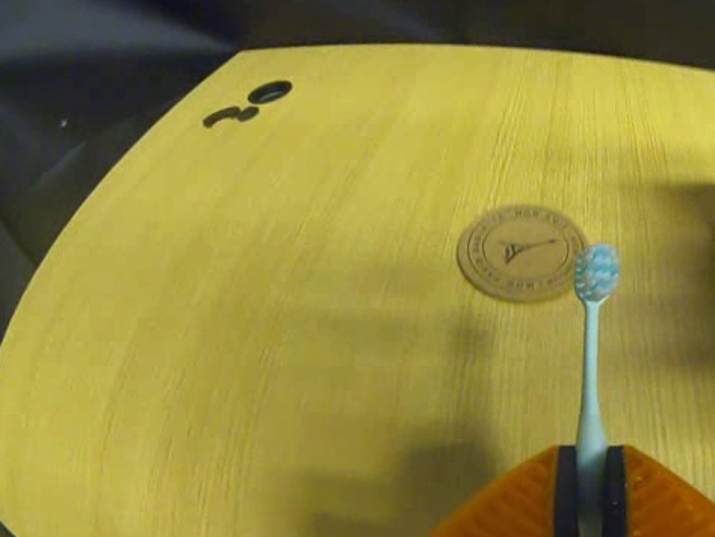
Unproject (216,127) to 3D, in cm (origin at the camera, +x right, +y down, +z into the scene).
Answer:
(-17.2, -16.4, 51.3)

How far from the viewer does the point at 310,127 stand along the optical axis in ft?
1.55

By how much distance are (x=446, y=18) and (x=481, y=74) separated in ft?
0.31

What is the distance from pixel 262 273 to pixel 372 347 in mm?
111

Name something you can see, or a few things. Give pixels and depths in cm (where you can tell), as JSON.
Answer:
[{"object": "pale blue toothbrush", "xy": [591, 354]}, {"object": "round cork coaster", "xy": [522, 253], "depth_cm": 31.2}, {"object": "table", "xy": [233, 324], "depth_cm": 32.8}]

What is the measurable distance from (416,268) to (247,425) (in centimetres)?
16.1

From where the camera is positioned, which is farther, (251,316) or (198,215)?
(198,215)

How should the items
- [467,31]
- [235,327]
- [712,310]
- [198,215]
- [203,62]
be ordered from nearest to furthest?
1. [712,310]
2. [235,327]
3. [198,215]
4. [467,31]
5. [203,62]

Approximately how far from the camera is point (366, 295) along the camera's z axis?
0.32 meters

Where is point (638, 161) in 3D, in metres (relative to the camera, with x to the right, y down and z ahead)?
(0.226, -0.104, 0.341)

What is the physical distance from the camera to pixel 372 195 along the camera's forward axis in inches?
15.11

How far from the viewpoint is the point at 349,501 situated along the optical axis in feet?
0.76

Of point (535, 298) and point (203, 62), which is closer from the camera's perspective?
point (535, 298)

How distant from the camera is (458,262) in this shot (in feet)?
1.05

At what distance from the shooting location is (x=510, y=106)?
434mm

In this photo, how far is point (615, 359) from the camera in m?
0.24

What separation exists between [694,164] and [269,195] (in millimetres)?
366

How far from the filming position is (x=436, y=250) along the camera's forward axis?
0.33m
